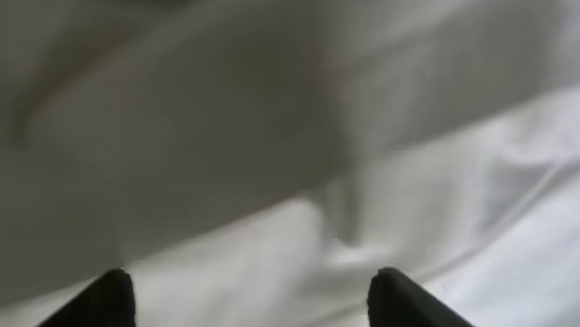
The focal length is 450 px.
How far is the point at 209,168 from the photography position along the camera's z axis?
4.75 inches

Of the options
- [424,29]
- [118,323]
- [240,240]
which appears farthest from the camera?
[240,240]

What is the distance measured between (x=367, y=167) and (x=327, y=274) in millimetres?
33

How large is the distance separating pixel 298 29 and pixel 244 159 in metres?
0.038

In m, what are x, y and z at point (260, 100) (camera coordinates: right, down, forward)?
(-0.008, -0.016, 0.113)

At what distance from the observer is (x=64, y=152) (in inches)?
4.46

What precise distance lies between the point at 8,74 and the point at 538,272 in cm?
16.2

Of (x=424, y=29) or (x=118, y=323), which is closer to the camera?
(x=118, y=323)

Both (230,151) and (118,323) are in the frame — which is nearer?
(118,323)

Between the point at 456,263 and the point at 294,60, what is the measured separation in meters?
0.081

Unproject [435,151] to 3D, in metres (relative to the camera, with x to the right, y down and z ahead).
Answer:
(0.039, -0.004, 0.125)

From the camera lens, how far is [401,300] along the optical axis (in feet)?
0.265

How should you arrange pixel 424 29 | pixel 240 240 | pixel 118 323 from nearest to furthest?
pixel 118 323
pixel 424 29
pixel 240 240

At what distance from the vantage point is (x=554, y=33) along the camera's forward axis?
0.369 ft

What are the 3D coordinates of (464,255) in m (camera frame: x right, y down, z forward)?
(0.052, 0.028, 0.141)

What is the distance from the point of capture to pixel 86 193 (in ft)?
0.393

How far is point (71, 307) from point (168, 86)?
0.056 m

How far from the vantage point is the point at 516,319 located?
15.1 cm

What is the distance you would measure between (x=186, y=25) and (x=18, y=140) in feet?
0.178

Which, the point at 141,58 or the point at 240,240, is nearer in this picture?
the point at 141,58

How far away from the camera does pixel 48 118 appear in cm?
10.8

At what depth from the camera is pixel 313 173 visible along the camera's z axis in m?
0.125

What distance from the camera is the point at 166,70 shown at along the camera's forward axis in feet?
0.346
